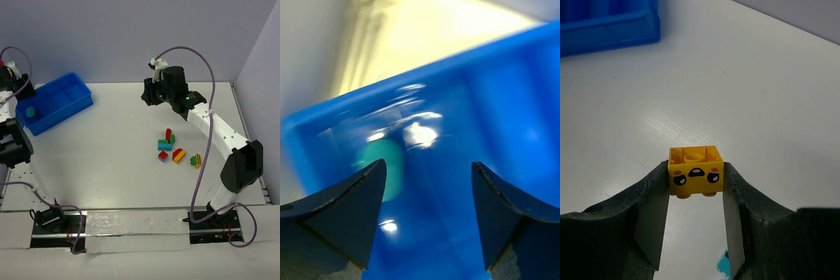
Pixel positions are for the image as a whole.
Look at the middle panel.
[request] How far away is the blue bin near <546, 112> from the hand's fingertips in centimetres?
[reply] The Euclidean distance from the gripper fingertips to the blue bin near <546, 112> is 19.5 cm.
